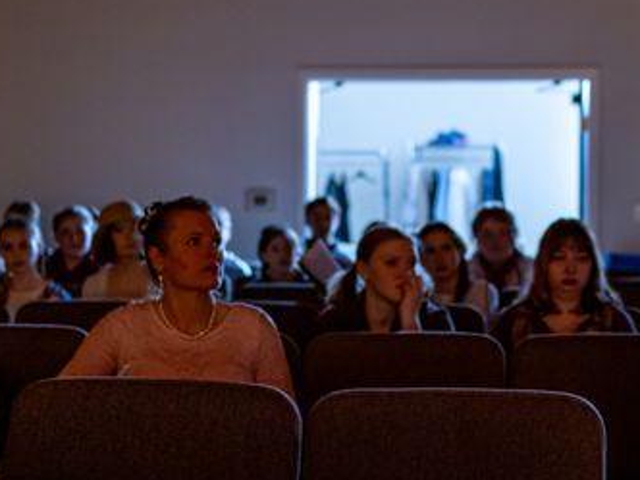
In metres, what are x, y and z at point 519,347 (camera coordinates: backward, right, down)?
(-3.18, 0.52, 0.28)

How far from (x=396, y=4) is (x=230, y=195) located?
1.62 metres

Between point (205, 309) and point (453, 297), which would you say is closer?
point (205, 309)

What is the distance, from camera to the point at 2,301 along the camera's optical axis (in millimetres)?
5338

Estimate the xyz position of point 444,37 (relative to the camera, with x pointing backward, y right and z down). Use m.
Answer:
(-7.80, 0.79, -1.29)

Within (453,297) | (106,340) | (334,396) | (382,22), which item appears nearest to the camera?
(334,396)

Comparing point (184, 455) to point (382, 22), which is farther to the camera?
point (382, 22)

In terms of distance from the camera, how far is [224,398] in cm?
216

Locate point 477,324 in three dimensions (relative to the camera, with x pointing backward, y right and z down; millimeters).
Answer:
(-4361, 558, 302)

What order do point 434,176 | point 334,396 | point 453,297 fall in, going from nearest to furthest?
point 334,396
point 453,297
point 434,176

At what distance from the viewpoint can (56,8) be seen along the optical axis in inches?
319

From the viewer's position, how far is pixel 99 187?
318 inches

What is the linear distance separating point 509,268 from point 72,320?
281cm

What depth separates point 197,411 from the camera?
216 centimetres

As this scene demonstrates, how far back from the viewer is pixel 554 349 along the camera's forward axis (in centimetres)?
316

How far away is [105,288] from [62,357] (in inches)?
76.0

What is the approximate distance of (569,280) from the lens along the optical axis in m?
4.03

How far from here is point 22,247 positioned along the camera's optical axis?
5448 millimetres

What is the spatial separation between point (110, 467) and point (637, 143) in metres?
6.19

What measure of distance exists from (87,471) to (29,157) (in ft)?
20.5

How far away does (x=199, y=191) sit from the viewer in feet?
26.3

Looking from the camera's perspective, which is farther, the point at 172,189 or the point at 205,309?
the point at 172,189

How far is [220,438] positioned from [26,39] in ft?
21.1
